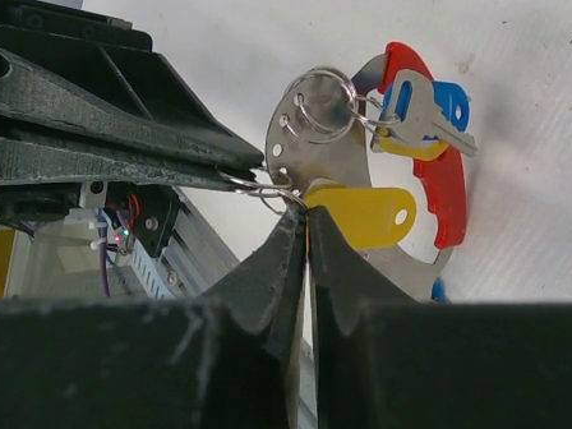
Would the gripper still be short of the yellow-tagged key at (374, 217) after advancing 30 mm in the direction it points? no
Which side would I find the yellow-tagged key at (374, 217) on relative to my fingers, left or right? right
